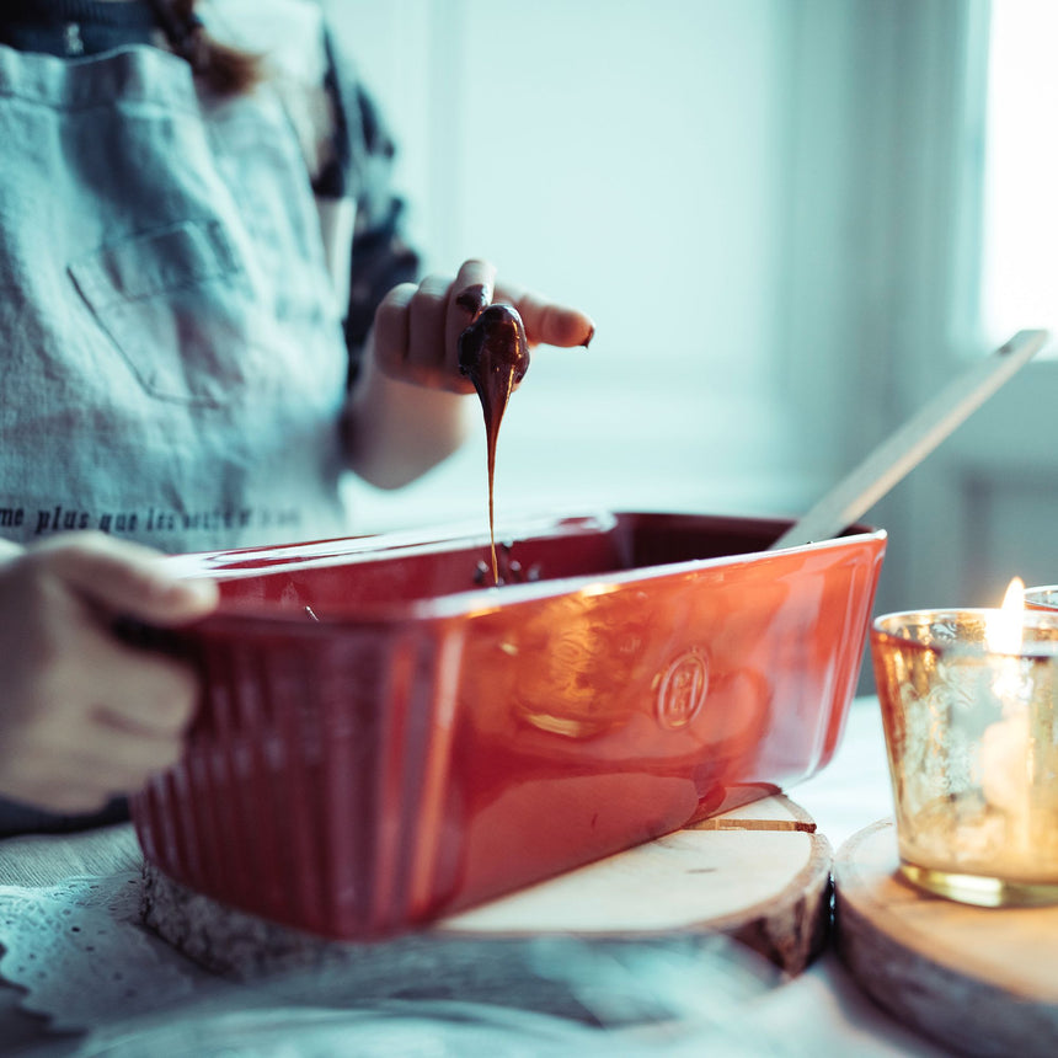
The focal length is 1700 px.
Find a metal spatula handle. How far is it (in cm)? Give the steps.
Pixel: (913, 442)
Edges: (773, 548), (1046, 331)
Span in pixels = sqrt((1046 - 773)^2 + (548 - 331)^2) = 349 px
Actual span: about 14.2 cm
Distance from the camera = focal length * actual span / span in pixels = 1700 * 14.2 / 349 = 69.2 cm
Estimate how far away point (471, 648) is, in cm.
49.3
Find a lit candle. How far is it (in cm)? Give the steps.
Pixel: (1011, 722)
Edges: (1011, 582), (1011, 853)
Span in pixels = 853 - 582 = 271 px
Actual span: about 8.4 cm
Distance from the camera = focal length * actual span / span in pixels = 1700 * 8.4 / 271 = 52.7 cm
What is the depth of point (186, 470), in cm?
78.1
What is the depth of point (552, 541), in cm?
72.1
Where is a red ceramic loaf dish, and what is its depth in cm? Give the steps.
Pixel: (495, 710)
Edges: (138, 796), (870, 612)
Span in pixels = sqrt((870 - 138)^2 + (796 - 612)^2) = 755 px
Actual span: about 23.4 cm
Distance from the camera = focal length * actual span / span in pixels = 1700 * 23.4 / 755 = 52.7 cm
